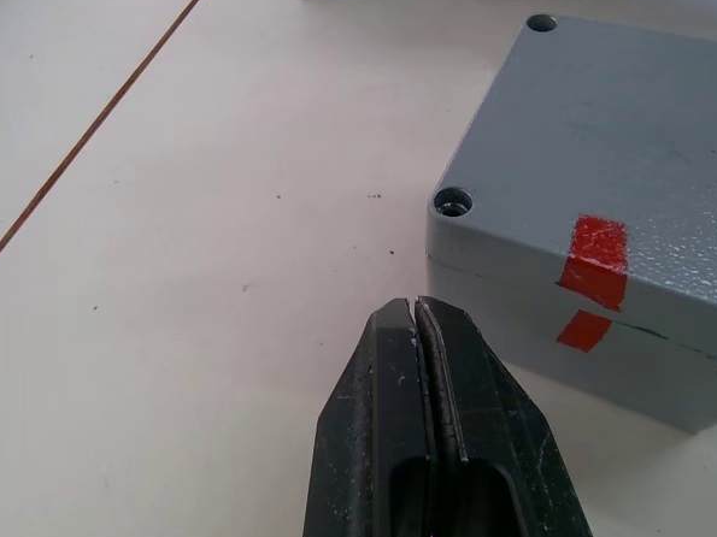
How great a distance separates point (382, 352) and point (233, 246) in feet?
0.351

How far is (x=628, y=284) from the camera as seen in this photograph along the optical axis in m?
0.083

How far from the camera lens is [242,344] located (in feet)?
0.480

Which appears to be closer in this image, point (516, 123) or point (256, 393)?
point (516, 123)

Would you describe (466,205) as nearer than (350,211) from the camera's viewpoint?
Yes

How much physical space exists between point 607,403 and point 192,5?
0.876 feet

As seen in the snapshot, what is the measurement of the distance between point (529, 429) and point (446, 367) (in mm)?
14

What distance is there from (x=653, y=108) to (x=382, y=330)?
3.13 inches

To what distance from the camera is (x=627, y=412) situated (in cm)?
12.2

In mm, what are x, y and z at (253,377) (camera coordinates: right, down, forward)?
(-31, 32, 141)

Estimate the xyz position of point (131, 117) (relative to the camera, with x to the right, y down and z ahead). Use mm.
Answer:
(-101, -67, 211)

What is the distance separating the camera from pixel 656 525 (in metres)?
0.108

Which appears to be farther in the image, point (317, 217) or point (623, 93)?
point (317, 217)

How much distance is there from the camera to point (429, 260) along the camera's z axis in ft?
0.350

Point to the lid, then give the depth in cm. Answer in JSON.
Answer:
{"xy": [609, 157], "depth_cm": 9.7}

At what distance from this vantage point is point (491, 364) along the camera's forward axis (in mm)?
72

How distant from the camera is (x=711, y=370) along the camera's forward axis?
9.2 centimetres

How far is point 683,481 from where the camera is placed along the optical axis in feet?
0.369
